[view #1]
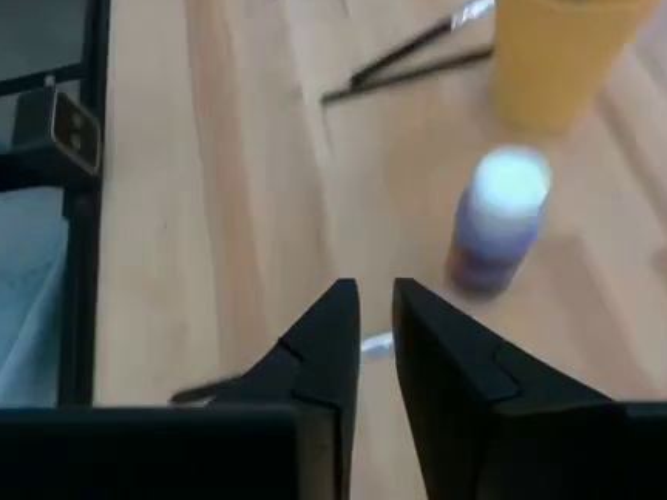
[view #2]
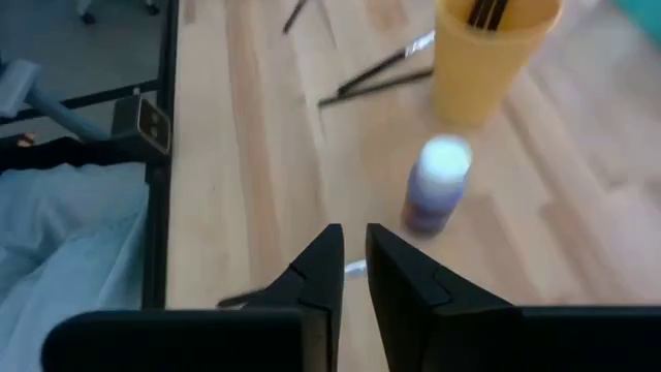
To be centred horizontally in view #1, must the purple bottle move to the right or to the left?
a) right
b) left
b
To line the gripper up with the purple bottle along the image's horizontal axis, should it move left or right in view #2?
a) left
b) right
b
